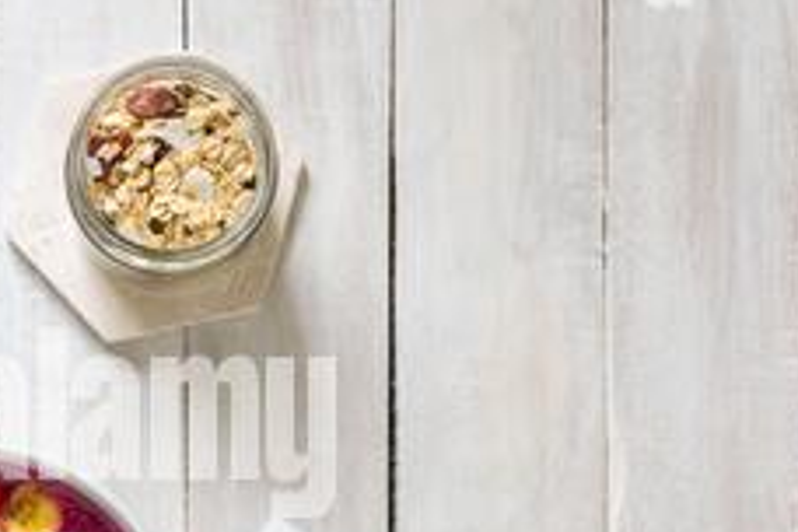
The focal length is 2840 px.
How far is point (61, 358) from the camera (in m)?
0.997
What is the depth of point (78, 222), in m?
0.952
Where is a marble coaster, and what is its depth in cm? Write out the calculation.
Location: (110, 281)
Endpoints: (19, 183), (260, 306)
Size in pixels = √((260 - 19)² + (306 - 183)²) = 271 px
Actual size ≈ 9.4 cm
Depth = focal length × actual size / size in pixels = 2840 × 9.4 / 271 = 98.5 cm
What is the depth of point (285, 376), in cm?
100.2
